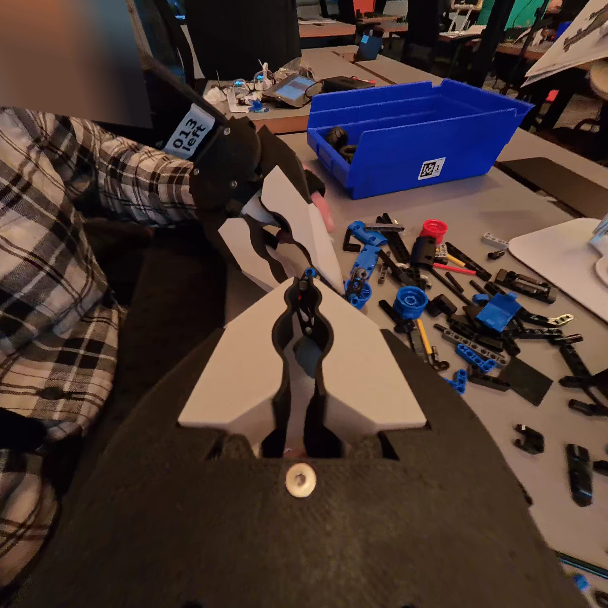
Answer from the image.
the depth at the assembly at 357,286?
Approx. 176 millimeters
depth from camera for the blue wheel at 409,301
Approx. 269 millimeters
Depth check: is the surface at 463,0 in front of the blue bin at 411,138 from the camera's point of view?
No
How far is the assembly at 357,286 from the blue wheel at 409,301?
Approx. 120 millimeters
For this image, determine the depth of the red wheel at 434,227.
Approx. 345 millimeters
How far is it from the red wheel at 434,227 over to the blue bin at 411,138?
Approx. 134 millimeters
